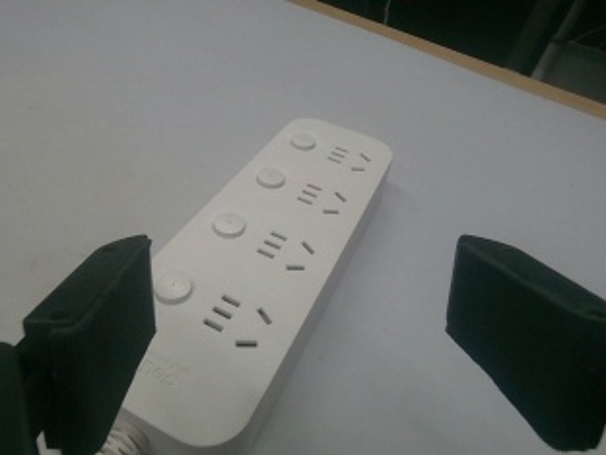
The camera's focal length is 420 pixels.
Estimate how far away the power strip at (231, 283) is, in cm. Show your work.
True span ≈ 6.7 cm
Opposite edges: (166, 249), (311, 324)
Span in pixels = √((311 − 166)² + (324 − 249)²) = 163 px
Distance from the camera = focal length × true span ÷ span in pixels = 420 × 6.7 ÷ 163 = 17.3 cm
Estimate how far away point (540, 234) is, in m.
0.26
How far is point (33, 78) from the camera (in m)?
0.34
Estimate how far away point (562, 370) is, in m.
0.07
